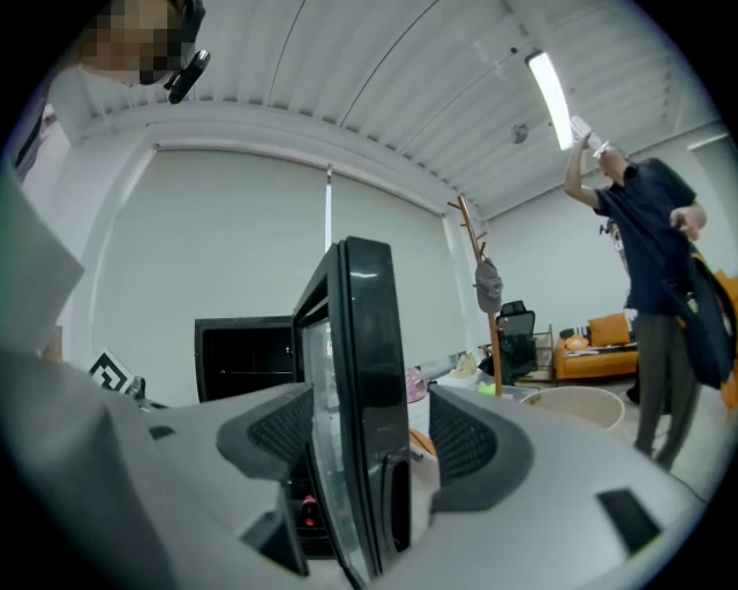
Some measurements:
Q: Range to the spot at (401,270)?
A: Approximately 1.73m
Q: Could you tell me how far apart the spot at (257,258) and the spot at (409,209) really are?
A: Approximately 1.84m
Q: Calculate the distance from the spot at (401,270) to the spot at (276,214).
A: Approximately 1.24m
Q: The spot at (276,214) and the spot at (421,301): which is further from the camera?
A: The spot at (421,301)
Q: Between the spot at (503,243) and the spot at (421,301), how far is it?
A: Approximately 2.29m
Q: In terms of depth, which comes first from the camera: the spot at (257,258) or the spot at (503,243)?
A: The spot at (257,258)
